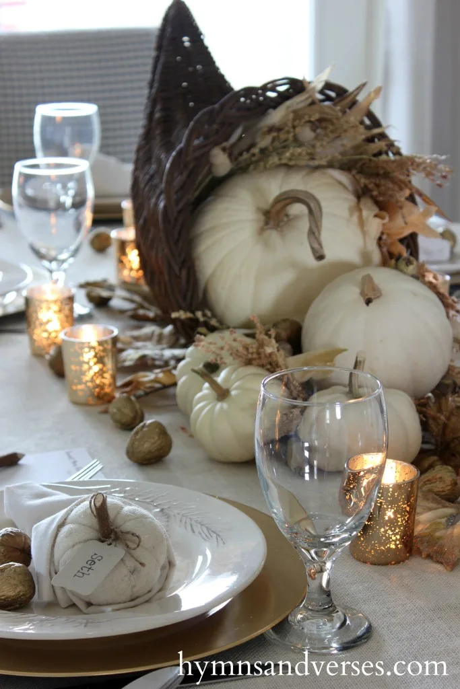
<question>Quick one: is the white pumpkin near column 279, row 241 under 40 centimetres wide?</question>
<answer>yes</answer>
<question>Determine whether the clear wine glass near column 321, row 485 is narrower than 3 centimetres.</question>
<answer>no</answer>
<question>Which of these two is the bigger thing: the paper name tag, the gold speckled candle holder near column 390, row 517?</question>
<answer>the gold speckled candle holder</answer>
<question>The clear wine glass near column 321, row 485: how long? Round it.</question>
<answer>16 centimetres</answer>
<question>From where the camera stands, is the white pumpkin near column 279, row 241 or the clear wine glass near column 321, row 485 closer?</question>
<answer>the clear wine glass</answer>
